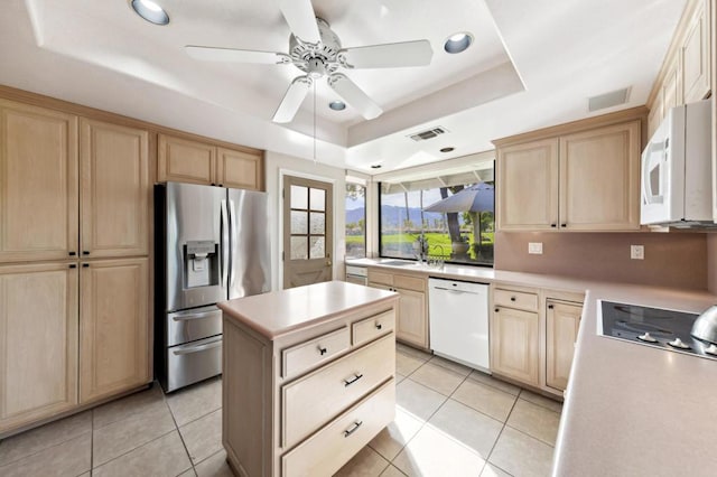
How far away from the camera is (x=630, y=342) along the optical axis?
3.45 ft

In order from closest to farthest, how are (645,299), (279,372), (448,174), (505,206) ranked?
(279,372) → (645,299) → (505,206) → (448,174)

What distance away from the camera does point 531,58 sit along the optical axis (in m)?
1.50

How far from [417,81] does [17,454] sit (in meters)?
3.75

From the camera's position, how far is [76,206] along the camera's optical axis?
1983 mm

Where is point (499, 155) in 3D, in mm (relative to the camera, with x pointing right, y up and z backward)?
(1479, 878, -2762)

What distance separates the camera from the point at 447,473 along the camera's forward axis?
60.9 inches

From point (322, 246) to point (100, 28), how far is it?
8.97ft

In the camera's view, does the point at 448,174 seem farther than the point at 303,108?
Yes

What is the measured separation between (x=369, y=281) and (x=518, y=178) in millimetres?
2080

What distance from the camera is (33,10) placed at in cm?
121

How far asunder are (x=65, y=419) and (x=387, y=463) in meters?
2.39

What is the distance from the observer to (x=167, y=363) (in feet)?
7.31

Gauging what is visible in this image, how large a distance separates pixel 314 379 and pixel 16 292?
7.14 feet

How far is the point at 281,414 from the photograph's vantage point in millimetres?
1196

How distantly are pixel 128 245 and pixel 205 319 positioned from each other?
89 cm

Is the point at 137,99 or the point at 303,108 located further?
the point at 303,108

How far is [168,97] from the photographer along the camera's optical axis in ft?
6.22

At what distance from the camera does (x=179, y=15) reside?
59.1 inches

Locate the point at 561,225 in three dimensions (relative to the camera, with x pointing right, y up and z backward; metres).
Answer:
(1.85, 0.12, -2.38)

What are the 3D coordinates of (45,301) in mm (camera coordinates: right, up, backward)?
(-2236, -452, -1875)

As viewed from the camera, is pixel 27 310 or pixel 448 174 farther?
pixel 448 174

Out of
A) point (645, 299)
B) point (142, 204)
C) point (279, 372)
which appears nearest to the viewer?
point (279, 372)
